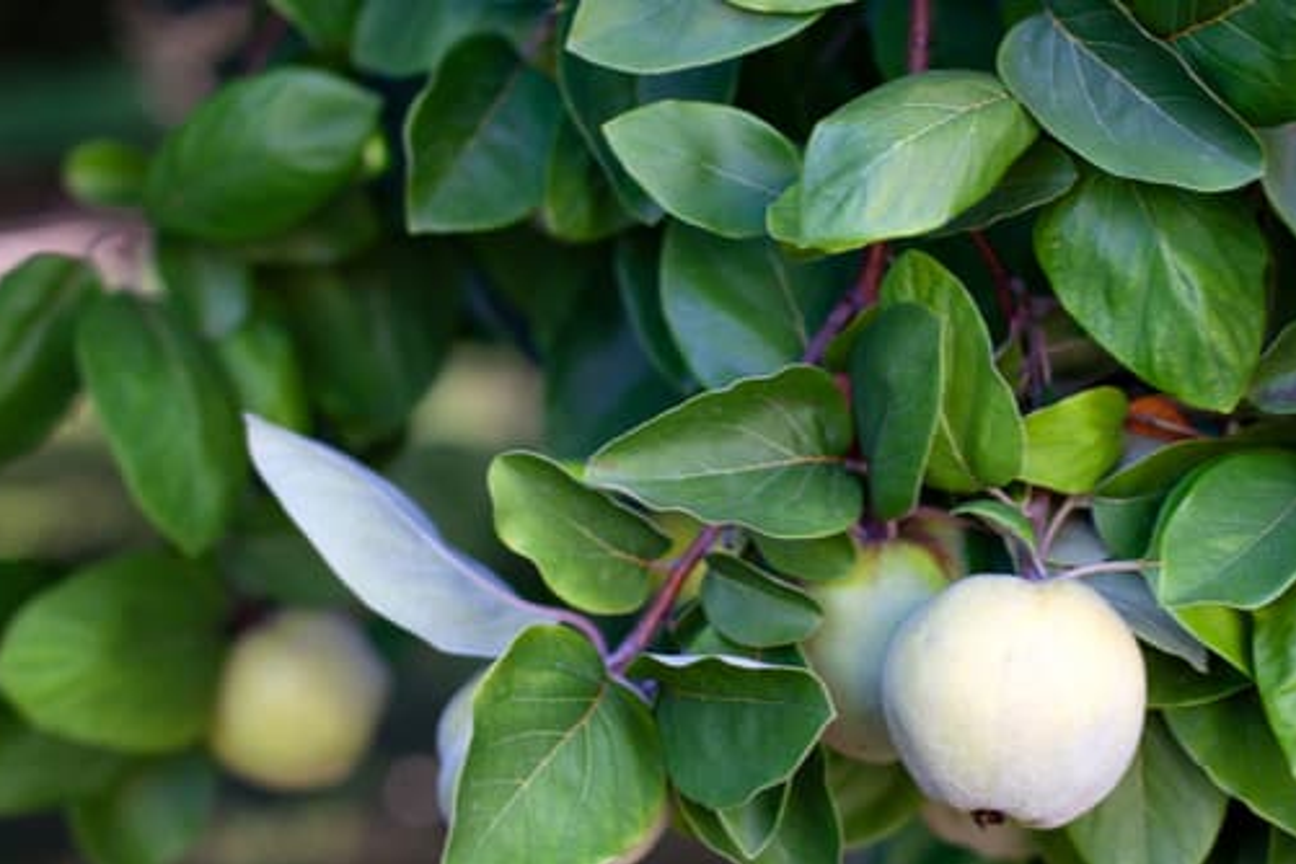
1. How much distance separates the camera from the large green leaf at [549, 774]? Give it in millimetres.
The large green leaf at [549, 774] is at a depth of 755 millimetres.
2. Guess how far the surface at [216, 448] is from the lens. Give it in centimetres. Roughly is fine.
The distance from the camera to the surface at [216, 448] is 97 centimetres.
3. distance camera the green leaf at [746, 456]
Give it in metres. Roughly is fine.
From the viewpoint of this photo, the green leaf at [746, 456] is 0.77 metres away.
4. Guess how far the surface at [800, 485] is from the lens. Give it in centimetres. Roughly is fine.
Seen from the camera, the surface at [800, 485] lies at a depth of 78 centimetres.
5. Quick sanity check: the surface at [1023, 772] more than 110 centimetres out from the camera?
no
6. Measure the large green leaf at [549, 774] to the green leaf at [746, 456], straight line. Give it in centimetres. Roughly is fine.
As the crow flies, the large green leaf at [549, 774] to the green leaf at [746, 456] is 9 centimetres.
